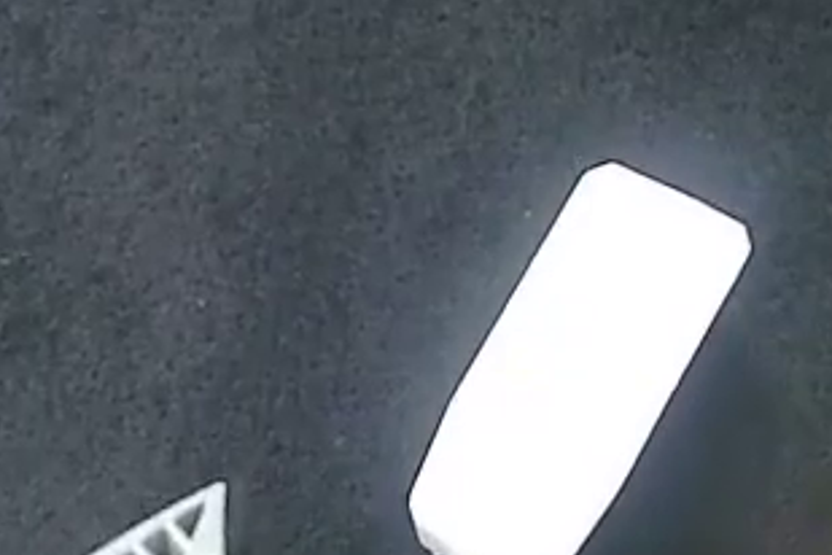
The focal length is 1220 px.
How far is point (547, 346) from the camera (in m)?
0.135
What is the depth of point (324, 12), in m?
0.181
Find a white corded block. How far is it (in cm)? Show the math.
Location: (558, 402)
Edge pixels: (475, 358), (639, 451)
Span in the image = √((639 - 475)² + (451 - 358)²) = 189 px
Physical span ≈ 2.0 cm
Depth = focal length × physical span / span in the image = 1220 × 2.0 / 189 = 12.9 cm
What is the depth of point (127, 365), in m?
0.173
